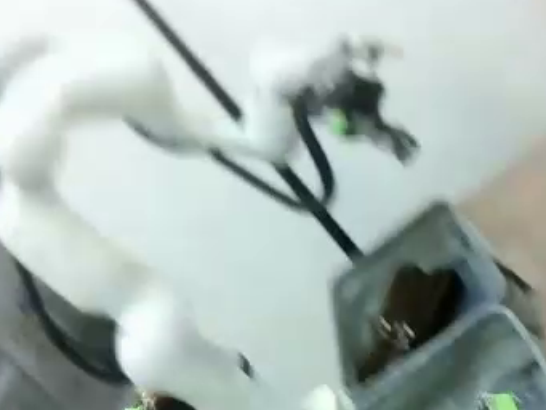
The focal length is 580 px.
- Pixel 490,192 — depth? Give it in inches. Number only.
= 36.0
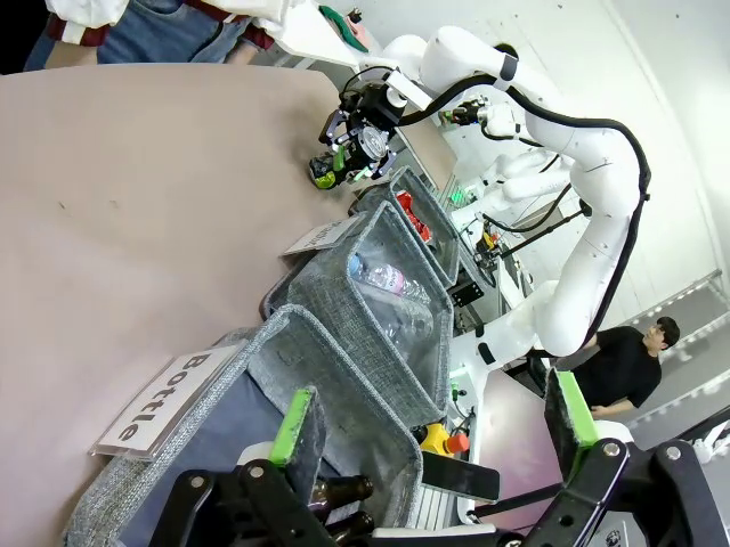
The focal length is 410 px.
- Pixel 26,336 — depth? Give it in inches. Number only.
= 10.1
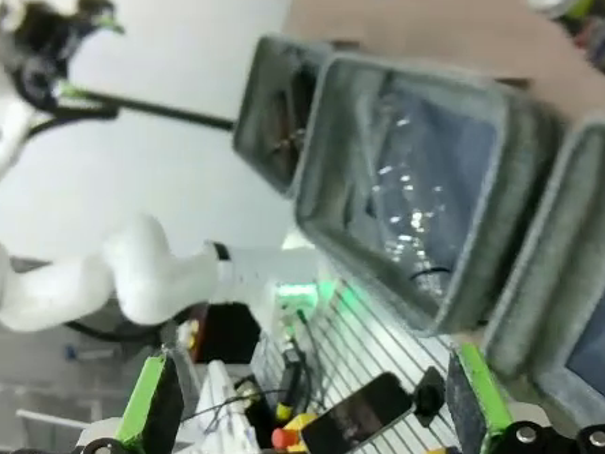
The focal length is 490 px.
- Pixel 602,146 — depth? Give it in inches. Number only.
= 11.6
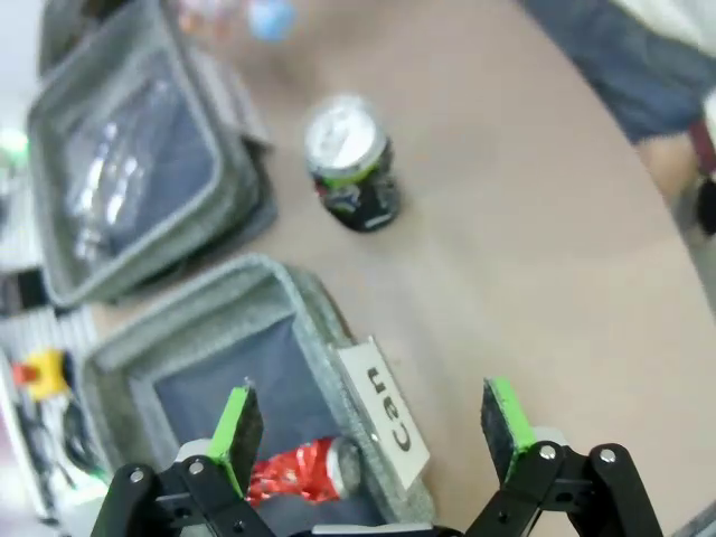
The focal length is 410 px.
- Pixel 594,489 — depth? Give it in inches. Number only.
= 3.2
